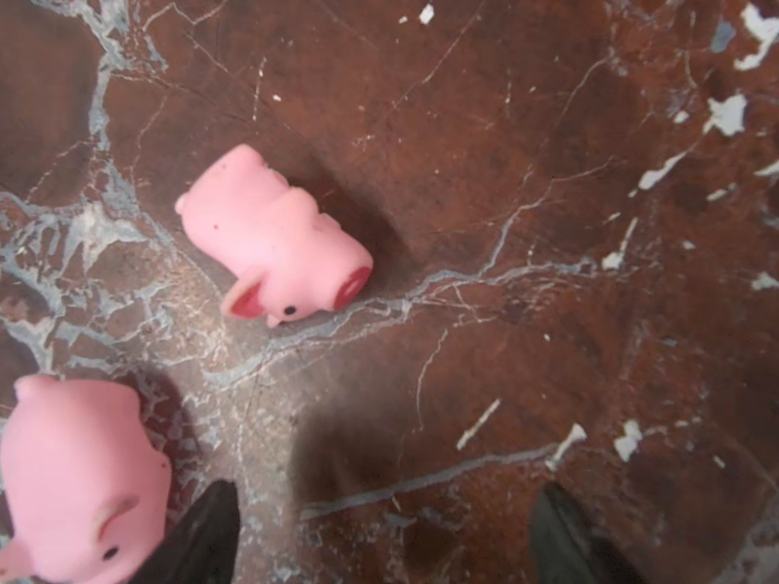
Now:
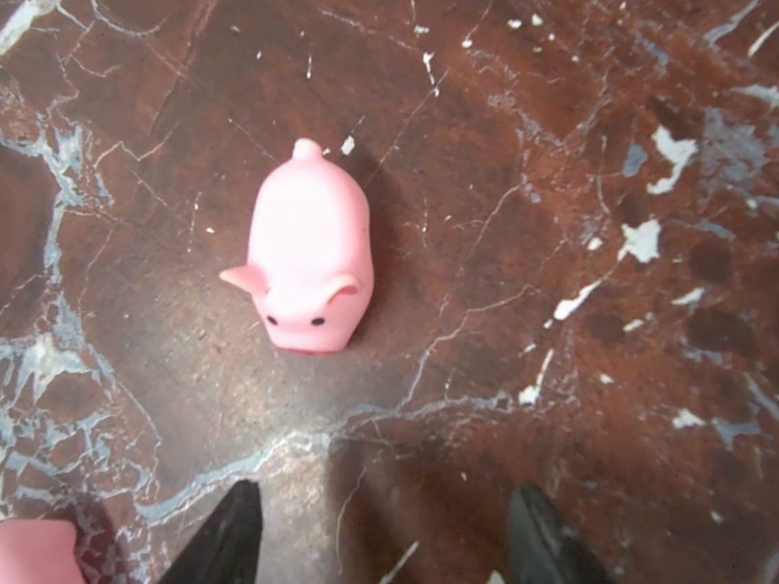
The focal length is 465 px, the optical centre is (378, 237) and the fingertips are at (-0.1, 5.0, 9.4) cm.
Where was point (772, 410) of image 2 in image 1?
out of view
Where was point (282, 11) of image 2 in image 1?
out of view
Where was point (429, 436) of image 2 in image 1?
[511, 300]
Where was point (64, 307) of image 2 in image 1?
[114, 175]
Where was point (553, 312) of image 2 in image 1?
[638, 182]
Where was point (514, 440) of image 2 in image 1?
[597, 303]
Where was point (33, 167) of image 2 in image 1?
[71, 28]
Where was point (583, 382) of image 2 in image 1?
[666, 248]
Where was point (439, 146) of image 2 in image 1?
[523, 17]
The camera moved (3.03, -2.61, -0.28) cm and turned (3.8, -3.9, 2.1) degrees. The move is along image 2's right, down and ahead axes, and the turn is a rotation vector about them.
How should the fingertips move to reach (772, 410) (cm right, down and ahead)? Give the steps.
In image 1: out of view, so can't triangulate
Depth: about 10.6 cm
Right of the camera: about 9.0 cm
Down from the camera: about 3.7 cm
Offset = (right, down, depth) - fingertips = (9.0, 3.7, 10.6) - (-0.1, 5.0, 9.4) = (9.1, -1.3, 1.2) cm
Between the fingers? no
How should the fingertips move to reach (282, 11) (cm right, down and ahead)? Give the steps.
In image 1: out of view, so can't triangulate
Depth: about 15.3 cm
Right of the camera: about -3.2 cm
Down from the camera: about -7.0 cm
Offset = (right, down, depth) - fingertips = (-3.2, -7.0, 15.3) - (-0.1, 5.0, 9.4) = (-3.1, -12.0, 5.9) cm
Between the fingers? no
